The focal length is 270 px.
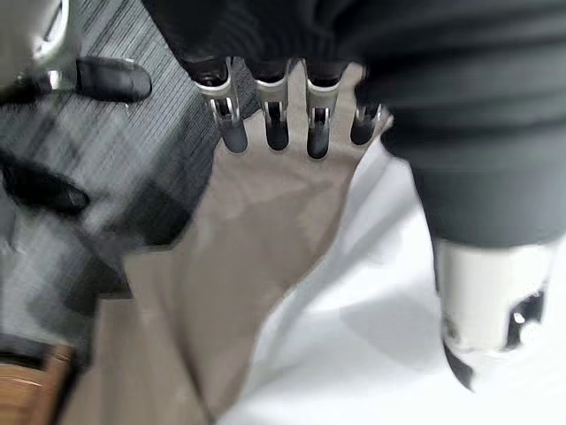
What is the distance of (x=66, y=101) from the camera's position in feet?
1.858

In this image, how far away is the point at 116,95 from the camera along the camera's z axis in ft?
1.819

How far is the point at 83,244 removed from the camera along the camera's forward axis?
0.629 m

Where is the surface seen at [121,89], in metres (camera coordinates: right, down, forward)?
(-0.347, -0.269, 0.551)

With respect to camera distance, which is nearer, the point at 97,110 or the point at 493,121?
the point at 493,121

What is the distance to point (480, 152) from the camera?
5.1cm

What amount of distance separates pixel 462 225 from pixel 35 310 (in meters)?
0.890

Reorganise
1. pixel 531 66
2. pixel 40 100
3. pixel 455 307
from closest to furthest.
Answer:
pixel 531 66
pixel 455 307
pixel 40 100

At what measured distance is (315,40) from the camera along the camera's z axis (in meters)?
0.061

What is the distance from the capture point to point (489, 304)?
0.069 meters

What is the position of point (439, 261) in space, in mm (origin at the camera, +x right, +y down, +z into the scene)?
(41, 11, 73)

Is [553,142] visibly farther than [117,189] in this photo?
No

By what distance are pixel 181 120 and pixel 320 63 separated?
608 millimetres

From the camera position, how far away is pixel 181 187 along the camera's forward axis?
0.656 meters

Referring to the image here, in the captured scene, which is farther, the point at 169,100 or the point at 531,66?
the point at 169,100

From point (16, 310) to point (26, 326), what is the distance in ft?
0.150

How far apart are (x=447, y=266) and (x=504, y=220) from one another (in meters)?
0.020

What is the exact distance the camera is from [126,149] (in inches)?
24.10

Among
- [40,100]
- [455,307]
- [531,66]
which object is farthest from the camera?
[40,100]

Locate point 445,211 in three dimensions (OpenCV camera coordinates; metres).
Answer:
(0.036, -0.002, 0.063)

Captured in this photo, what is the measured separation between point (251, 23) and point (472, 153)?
56 mm

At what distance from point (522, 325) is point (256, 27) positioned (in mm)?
98

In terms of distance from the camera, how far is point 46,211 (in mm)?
593
